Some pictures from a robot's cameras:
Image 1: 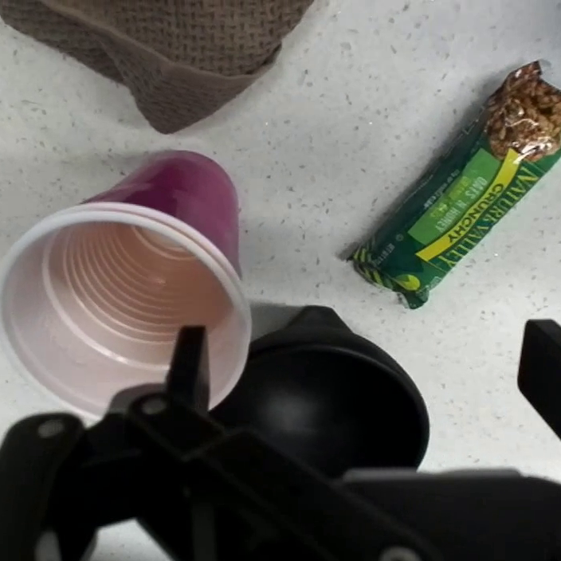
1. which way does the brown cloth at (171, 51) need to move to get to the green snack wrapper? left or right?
Right
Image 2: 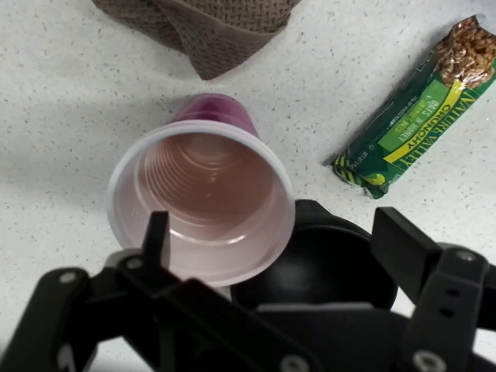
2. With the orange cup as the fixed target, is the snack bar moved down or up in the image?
Down
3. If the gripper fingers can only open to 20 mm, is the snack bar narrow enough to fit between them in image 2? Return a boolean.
False
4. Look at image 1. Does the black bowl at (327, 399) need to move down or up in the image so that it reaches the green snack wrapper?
Up
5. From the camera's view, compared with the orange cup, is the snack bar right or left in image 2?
Right
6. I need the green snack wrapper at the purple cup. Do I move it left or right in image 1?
Left
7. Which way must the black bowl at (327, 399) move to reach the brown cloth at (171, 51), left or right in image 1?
Left
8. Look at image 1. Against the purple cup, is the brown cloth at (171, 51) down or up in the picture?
Up
